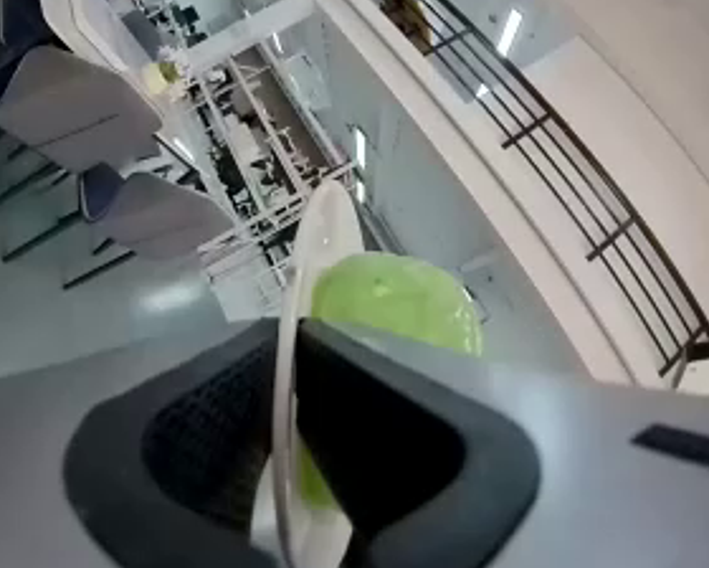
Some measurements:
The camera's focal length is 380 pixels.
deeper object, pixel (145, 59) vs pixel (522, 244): Pixel (522, 244).
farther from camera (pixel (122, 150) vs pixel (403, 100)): Pixel (403, 100).
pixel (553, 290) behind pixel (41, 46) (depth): 8.0 feet.
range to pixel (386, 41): 10.5 feet.
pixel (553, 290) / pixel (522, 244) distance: 1.4 feet.
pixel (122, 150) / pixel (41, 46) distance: 1.4 feet.
